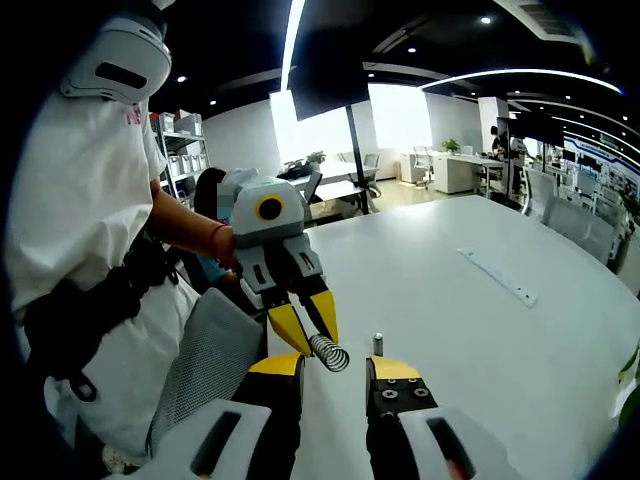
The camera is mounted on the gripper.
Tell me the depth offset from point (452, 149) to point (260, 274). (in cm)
around -328.4 centimeters

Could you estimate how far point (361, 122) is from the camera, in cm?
around 392.9 centimeters

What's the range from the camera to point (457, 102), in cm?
around 375.6 centimeters

